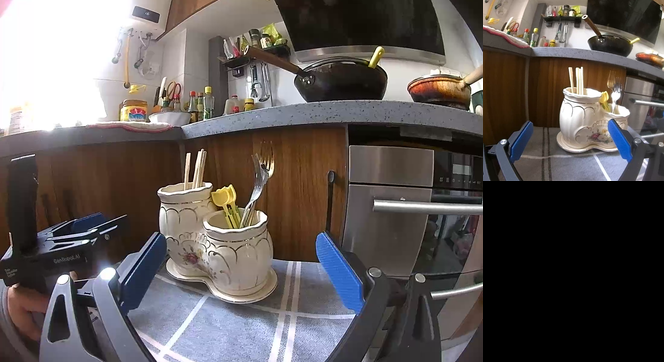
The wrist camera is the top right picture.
the grey striped cloth near [571, 171] range from camera - 149 mm
the point at [555, 47] z-depth - 376 mm
the pale wooden chopsticks near [577, 80] distance to camera - 247 mm
